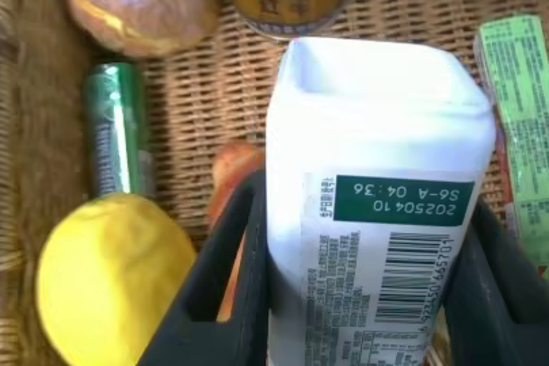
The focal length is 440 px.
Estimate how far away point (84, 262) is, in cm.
16.7
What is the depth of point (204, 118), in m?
0.245
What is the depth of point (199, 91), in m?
0.247
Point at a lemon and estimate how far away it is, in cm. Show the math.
Position in the image: (118, 255)
Endpoints: (61, 355), (149, 201)
Span in pixels = sqrt((149 - 61)**2 + (355 - 201)**2) = 177 px
Actual span ~ 7.0 cm
Distance = focal length * actual span / span in pixels = 440 * 7.0 / 177 = 17.4 cm
